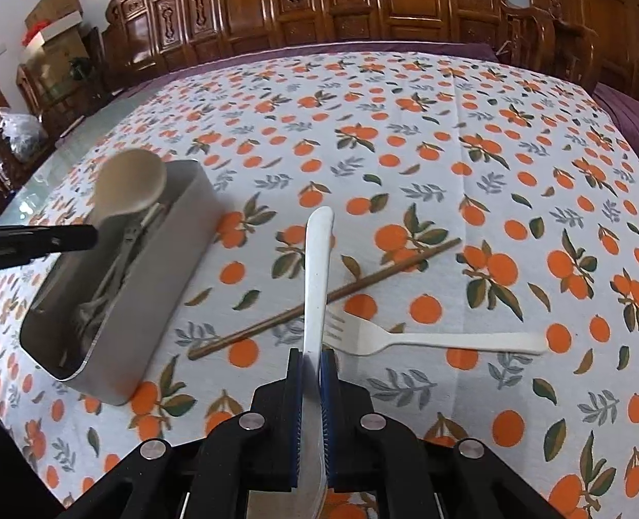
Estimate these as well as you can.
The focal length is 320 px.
**Question:** What's the camera depth reading for the brown chopstick located at (380, 272)?
**Answer:** approx. 21.3 cm

**Question:** how much further is the tray located at (159, 306) than the white spoon located at (316, 285) from the cam
**Answer:** approx. 6.7 cm

**Question:** Give me the range from the camera to the white fork located at (426, 339).
**Answer:** approx. 17.7 cm

**Question:** How far from the brown chopstick located at (380, 272) is the white spoon located at (316, 285)?
**Answer:** approx. 8.6 cm

**Question:** What is the Euclidean distance between the tray located at (159, 306) and the ladle located at (131, 188)?
**Answer:** approx. 9.2 cm

